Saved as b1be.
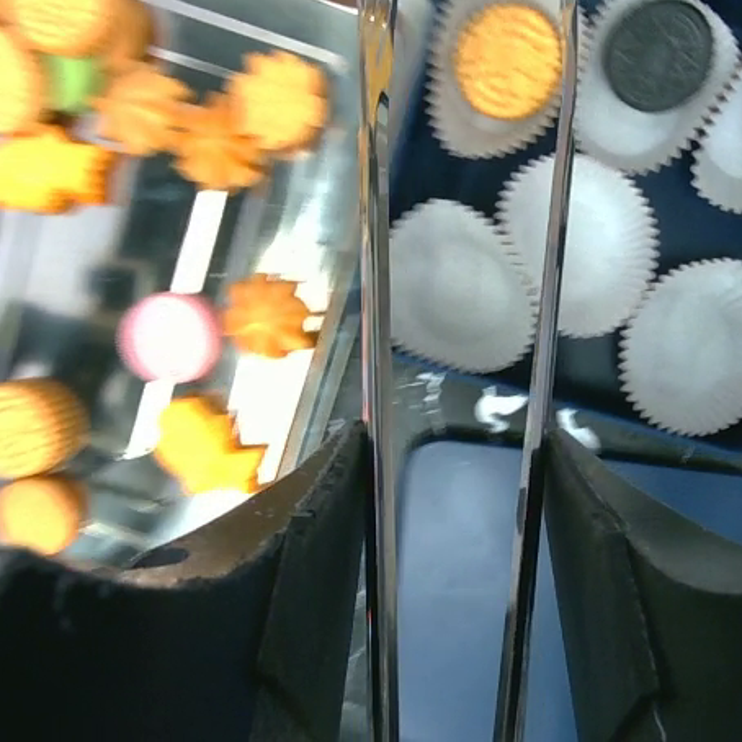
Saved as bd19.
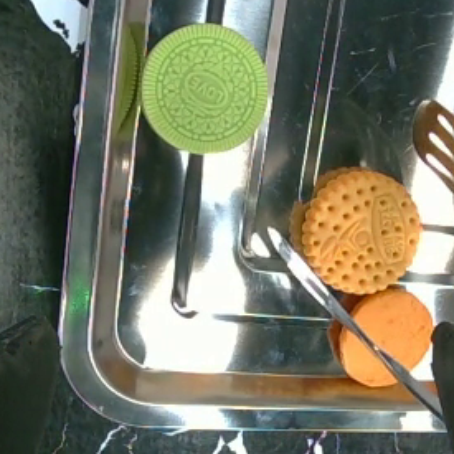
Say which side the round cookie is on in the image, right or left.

Right

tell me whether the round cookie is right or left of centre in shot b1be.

Right

